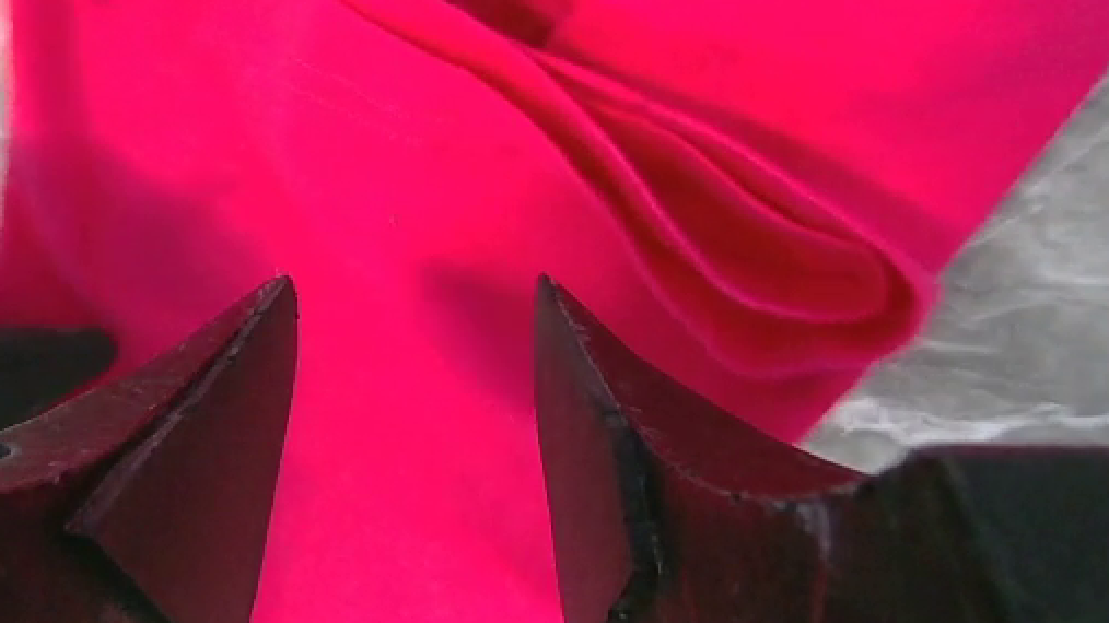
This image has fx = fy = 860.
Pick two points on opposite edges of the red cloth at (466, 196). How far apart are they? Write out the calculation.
True span ≈ 24.3 cm
Edges: (3, 196), (998, 196)
Span in the image = 998 - 3 = 995 px
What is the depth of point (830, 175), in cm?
16.3
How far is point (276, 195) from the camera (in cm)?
21.2
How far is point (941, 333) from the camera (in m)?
0.169
